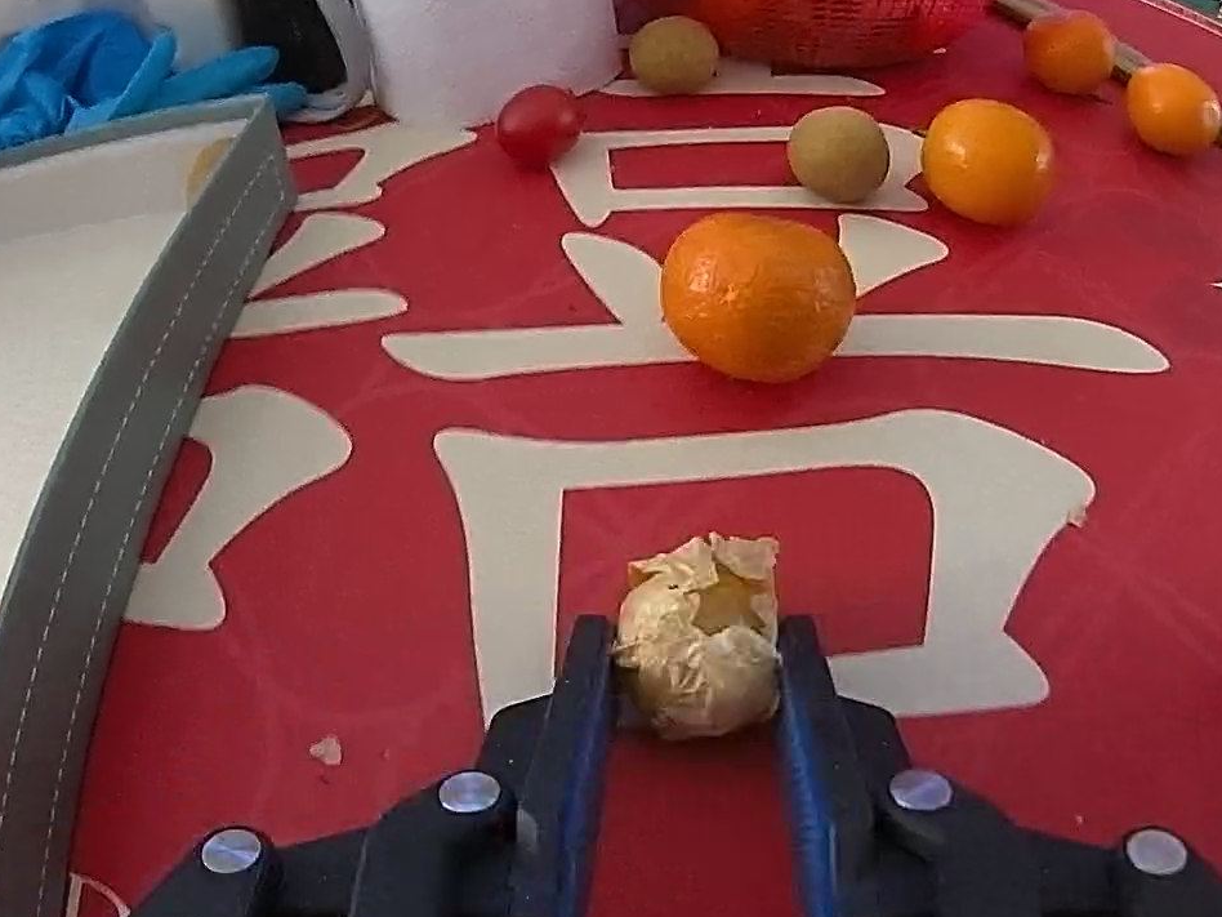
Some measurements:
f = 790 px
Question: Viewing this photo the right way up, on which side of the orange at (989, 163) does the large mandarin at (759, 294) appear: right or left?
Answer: Left.

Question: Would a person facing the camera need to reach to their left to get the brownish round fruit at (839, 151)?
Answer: Yes.

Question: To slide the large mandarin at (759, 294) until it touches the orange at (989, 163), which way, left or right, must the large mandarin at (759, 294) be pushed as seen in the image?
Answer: Right.

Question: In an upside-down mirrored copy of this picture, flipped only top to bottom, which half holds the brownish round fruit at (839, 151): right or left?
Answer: Right.

